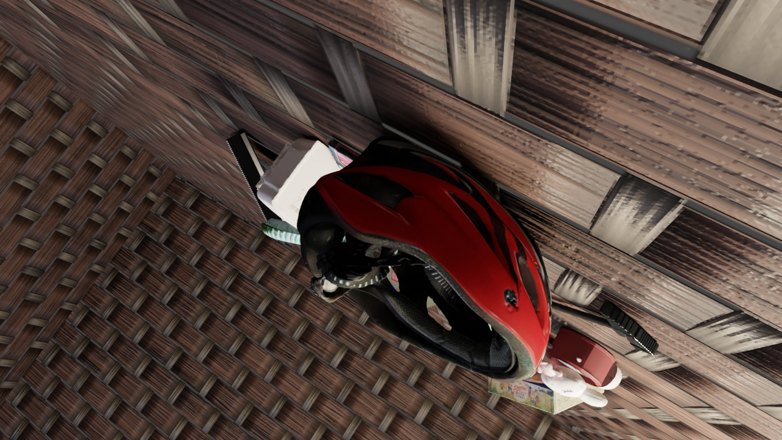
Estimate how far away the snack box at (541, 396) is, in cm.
98.3
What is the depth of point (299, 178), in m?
0.722
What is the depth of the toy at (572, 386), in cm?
83.6
